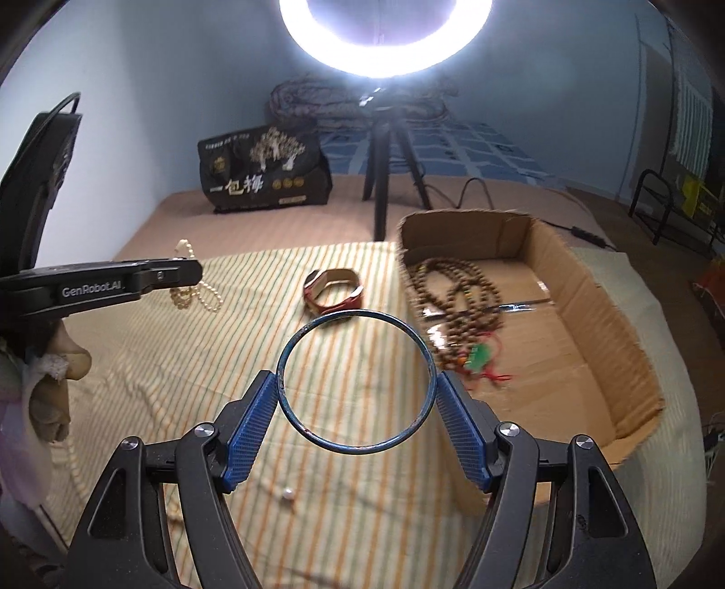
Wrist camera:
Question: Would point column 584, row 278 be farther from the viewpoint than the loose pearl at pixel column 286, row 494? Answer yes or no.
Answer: Yes.

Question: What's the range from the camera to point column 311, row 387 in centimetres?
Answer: 20.8 centimetres.

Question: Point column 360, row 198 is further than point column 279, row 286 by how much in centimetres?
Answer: 15.7 centimetres.

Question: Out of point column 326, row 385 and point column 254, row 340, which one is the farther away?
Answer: Point column 254, row 340.

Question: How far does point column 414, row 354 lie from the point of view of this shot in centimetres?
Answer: 22.1 centimetres.

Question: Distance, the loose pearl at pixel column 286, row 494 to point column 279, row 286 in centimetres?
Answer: 20.9 centimetres.

